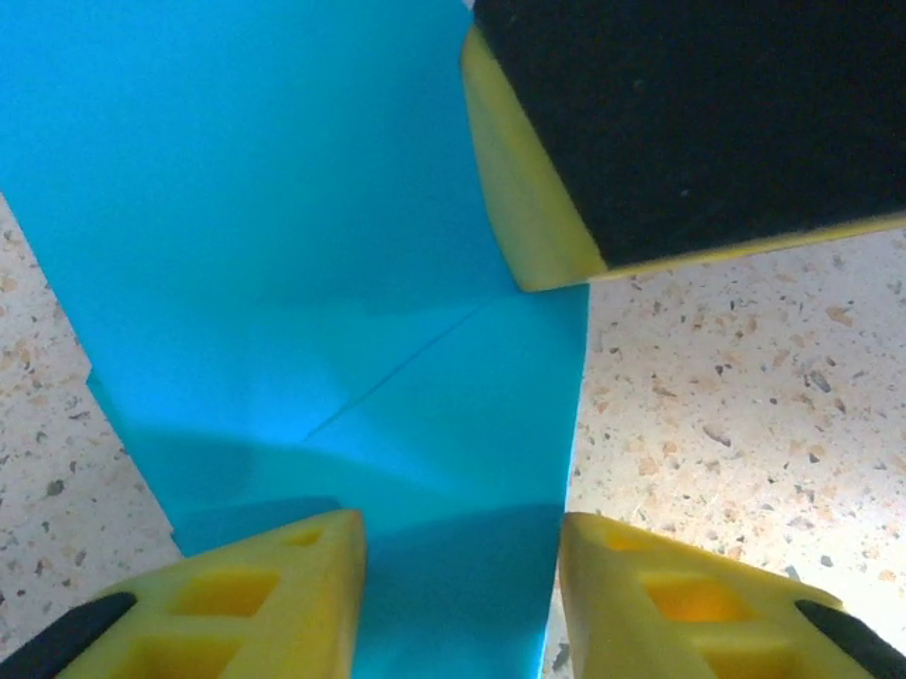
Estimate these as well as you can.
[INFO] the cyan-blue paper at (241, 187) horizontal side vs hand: left
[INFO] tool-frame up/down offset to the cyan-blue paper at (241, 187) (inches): 1.9 up
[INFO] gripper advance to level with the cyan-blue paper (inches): 2.1
